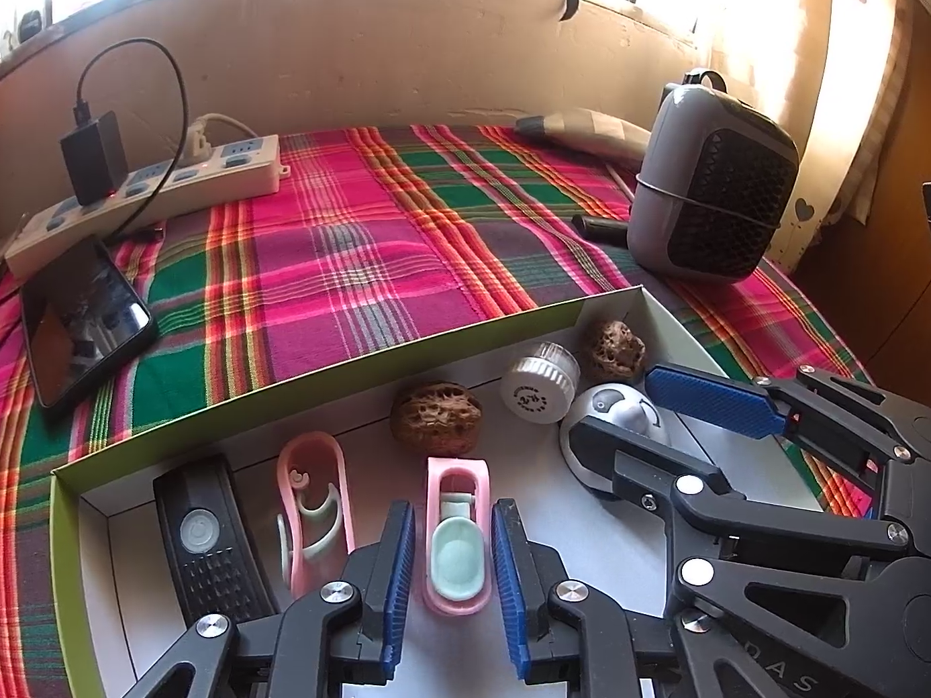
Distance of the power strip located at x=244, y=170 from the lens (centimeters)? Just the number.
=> 22.5
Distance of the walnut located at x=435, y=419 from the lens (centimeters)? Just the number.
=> 12.5
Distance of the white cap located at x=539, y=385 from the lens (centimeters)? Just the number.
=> 14.0
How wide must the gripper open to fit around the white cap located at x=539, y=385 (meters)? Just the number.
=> 0.024
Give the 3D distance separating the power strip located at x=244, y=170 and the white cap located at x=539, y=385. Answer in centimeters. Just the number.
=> 24.7
